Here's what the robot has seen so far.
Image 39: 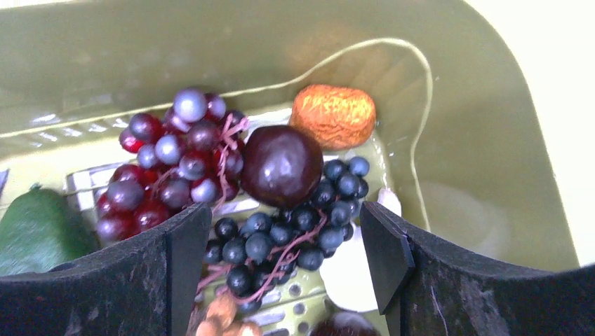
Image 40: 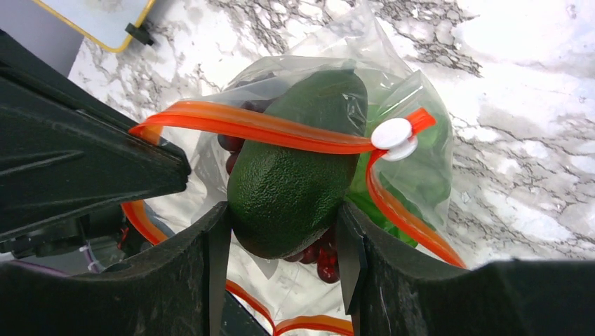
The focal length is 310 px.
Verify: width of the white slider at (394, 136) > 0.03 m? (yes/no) No
